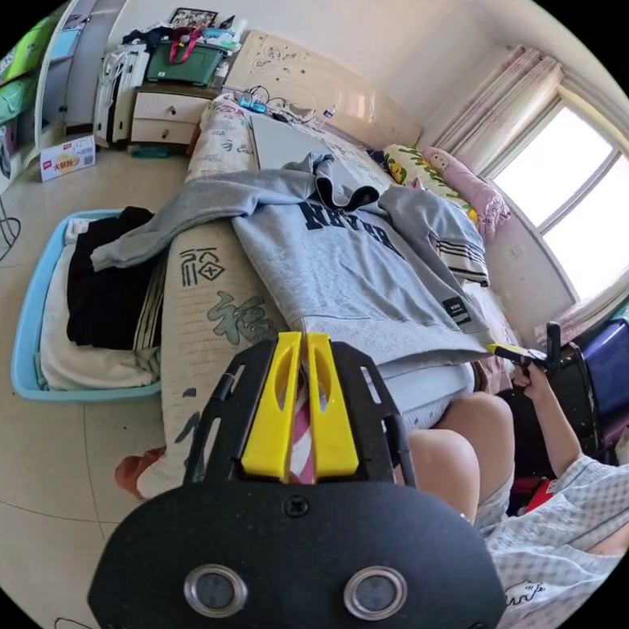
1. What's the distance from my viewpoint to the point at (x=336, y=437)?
6.7 centimetres
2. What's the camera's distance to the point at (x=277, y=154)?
70.7 centimetres
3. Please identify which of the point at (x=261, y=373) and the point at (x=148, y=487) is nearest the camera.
the point at (x=261, y=373)
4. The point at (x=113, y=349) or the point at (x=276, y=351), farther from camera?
the point at (x=113, y=349)
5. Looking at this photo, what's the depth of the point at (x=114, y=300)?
38.6 centimetres
